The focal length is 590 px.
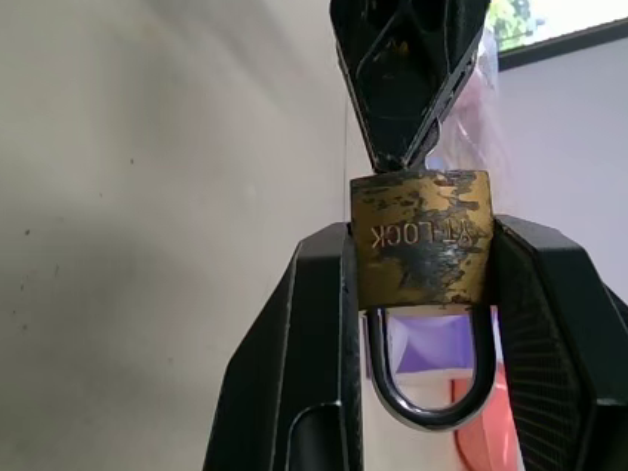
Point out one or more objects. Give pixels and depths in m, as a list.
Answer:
- brass padlock (419, 242): 0.093 m

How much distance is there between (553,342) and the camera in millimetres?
67

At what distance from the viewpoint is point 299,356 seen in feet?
0.22

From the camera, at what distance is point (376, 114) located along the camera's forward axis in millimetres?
108

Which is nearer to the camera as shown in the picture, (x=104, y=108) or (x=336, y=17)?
(x=336, y=17)

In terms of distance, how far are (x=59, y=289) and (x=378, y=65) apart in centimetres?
10.3

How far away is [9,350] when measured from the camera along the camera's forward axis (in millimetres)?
139

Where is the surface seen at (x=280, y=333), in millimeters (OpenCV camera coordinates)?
(-4, 12, 71)

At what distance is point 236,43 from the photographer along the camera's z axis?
268 mm

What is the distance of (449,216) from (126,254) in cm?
11.5

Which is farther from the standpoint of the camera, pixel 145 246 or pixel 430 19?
pixel 145 246

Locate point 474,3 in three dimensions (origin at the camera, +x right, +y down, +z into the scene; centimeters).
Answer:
(2.9, -4.1, 10.1)

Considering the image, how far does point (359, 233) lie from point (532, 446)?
0.136 feet

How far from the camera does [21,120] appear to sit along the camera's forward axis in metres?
0.15

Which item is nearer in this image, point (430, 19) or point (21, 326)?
point (430, 19)

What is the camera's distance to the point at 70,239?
161 mm

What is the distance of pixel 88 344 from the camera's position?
0.16 m

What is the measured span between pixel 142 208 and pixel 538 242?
0.452ft
